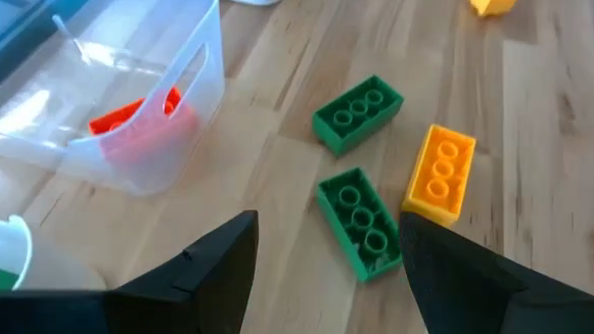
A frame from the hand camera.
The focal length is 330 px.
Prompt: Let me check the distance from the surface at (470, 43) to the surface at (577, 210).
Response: ~17.5 centimeters

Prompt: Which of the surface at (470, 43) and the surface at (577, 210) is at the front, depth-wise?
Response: Should be the surface at (577, 210).

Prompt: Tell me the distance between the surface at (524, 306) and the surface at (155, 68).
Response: roughly 30.9 centimeters

